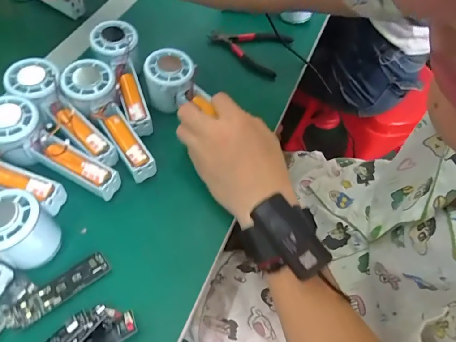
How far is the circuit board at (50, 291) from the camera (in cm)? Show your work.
Edges: (4, 323), (107, 262)
True span parallel to the image plane ≈ 11.0 cm
Apparent span = √((107 - 4)² + (323 - 262)²) = 120 px
Focal length ≈ 340 px
Depth = focal length · true span / apparent span = 340 · 11.0 / 120 = 31.2 cm
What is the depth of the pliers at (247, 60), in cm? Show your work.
Edges: (209, 40), (275, 72)
True span parallel to the image plane ≈ 11.0 cm
Apparent span = √((275 - 209)² + (72 - 40)²) = 73 px
Depth = focal length · true span / apparent span = 340 · 11.0 / 73 = 51.2 cm
